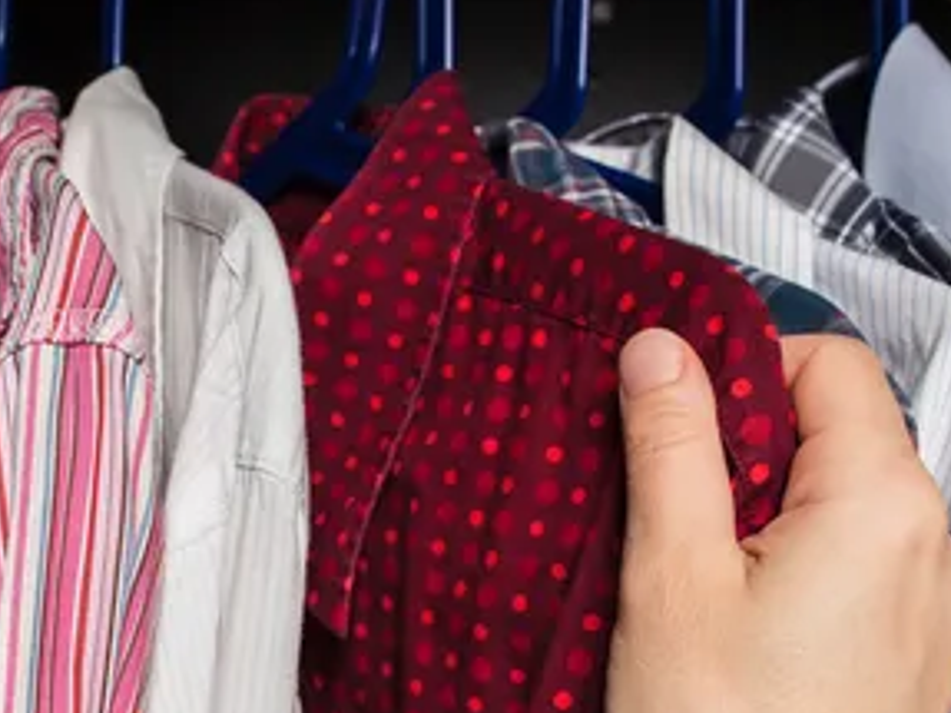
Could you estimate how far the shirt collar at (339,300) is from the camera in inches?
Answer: About 26.9 inches
